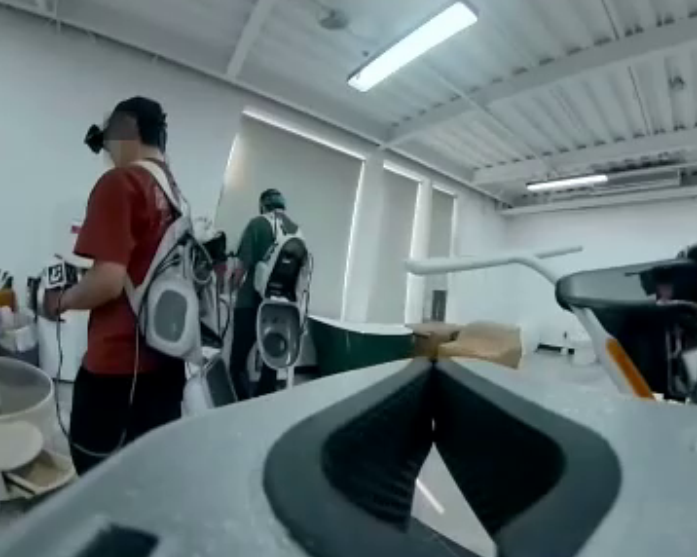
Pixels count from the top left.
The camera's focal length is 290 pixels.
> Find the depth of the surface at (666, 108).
around 142 cm
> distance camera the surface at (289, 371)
around 275 cm
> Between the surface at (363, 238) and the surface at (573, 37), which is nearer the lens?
the surface at (573, 37)
